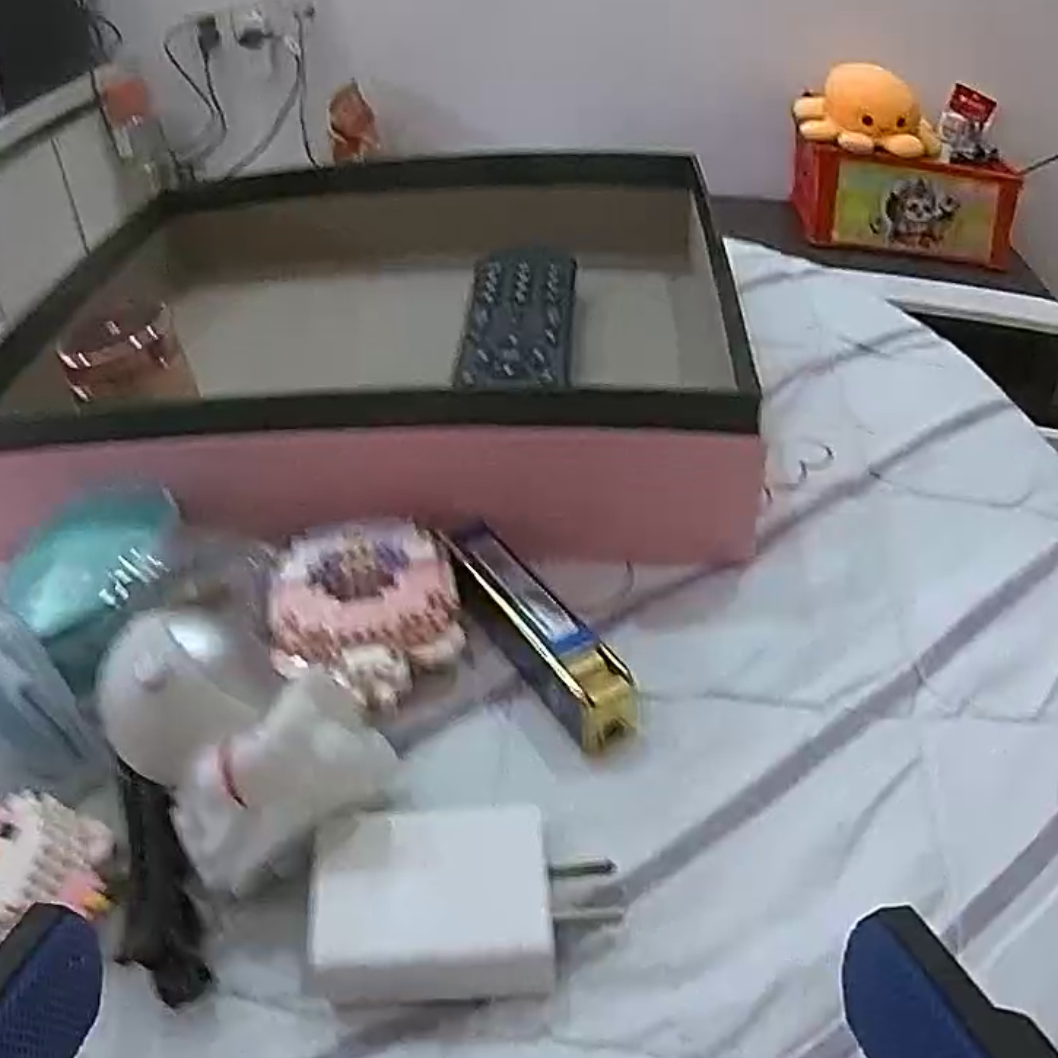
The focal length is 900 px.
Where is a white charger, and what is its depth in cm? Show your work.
Position in the image: (434, 905)
Endpoints: (306, 914), (618, 896)
Size in the image = √((618 - 306)² + (914 - 896)²) = 313 px
True size ≈ 6.8 cm
Depth = focal length · true size / size in the image = 900 · 6.8 / 313 = 19.6 cm
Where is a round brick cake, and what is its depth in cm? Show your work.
Position in the image: (361, 599)
Endpoints: (266, 596), (457, 596)
Size in the image = 457 - 266 = 191 px
True size ≈ 5.3 cm
Depth = focal length · true size / size in the image = 900 · 5.3 / 191 = 25.0 cm
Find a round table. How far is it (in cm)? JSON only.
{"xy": [777, 832], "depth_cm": 19.9}
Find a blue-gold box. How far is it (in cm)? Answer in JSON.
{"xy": [543, 642], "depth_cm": 22.6}
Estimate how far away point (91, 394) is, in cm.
29.1
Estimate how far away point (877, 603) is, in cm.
24.5
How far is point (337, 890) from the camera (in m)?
0.183
